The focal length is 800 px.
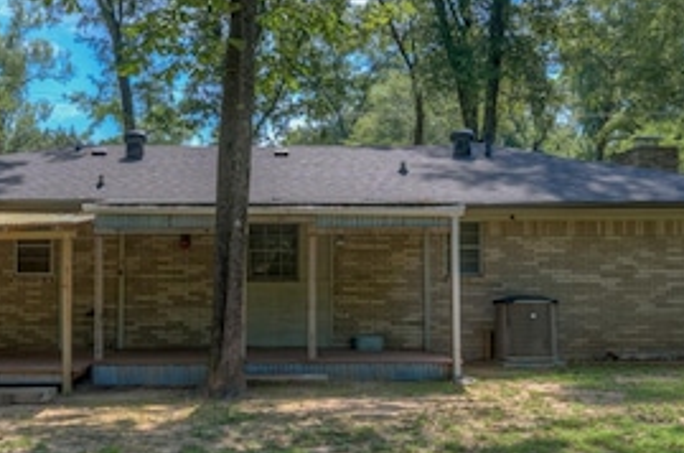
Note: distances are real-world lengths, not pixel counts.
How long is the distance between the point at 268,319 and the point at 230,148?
3.74 meters

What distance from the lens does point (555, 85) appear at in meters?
25.0

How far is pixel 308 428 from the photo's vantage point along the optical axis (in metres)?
7.73

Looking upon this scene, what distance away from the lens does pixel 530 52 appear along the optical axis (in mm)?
23534

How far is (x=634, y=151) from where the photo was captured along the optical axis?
16708 millimetres

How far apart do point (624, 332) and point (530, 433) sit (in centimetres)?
638

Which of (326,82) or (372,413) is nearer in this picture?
(372,413)

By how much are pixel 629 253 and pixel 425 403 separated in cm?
574

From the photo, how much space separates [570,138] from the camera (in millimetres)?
36053

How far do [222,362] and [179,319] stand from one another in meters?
3.10

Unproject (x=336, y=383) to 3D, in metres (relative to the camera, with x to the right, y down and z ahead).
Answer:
(-0.09, 2.14, 10.91)

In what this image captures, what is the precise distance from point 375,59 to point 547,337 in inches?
739

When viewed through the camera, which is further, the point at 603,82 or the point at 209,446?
the point at 603,82

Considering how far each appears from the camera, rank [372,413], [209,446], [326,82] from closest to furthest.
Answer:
[209,446] → [372,413] → [326,82]

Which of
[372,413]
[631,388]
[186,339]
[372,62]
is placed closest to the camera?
[372,413]

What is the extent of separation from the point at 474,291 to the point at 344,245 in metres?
2.23

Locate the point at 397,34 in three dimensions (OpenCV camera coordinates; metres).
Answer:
(1.63, -5.85, 25.39)

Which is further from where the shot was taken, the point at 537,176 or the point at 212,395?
the point at 537,176

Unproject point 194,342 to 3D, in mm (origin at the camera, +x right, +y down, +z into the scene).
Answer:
(-2354, 1840, 12491)

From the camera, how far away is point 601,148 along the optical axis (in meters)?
29.6

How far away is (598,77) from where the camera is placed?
24.1m

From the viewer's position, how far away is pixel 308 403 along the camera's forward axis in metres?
9.22

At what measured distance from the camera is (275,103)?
26504 millimetres
